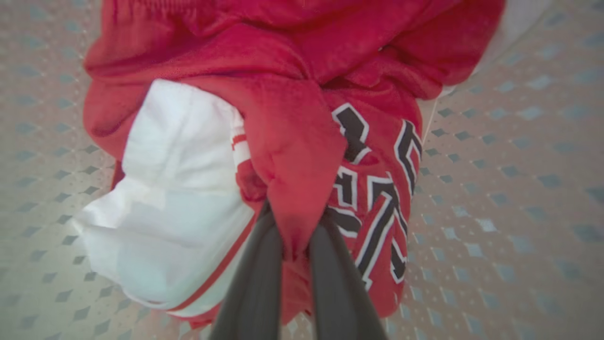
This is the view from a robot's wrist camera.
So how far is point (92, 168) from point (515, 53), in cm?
31.2 centimeters
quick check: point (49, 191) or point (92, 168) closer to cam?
point (49, 191)
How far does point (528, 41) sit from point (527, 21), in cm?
1.5 centimeters
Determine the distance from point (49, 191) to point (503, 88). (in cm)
31.0 centimeters
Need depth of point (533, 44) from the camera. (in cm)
16.1 centimeters
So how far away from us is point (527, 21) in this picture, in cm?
15.6 centimeters
